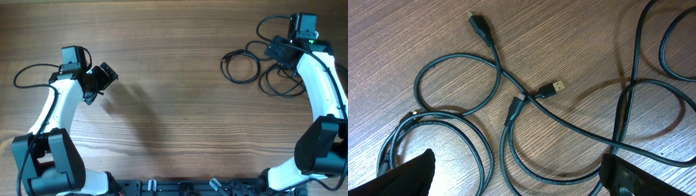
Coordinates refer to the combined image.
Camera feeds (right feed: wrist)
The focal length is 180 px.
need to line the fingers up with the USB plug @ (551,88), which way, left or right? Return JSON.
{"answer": "right"}
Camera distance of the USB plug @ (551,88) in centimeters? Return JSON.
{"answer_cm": 22.3}
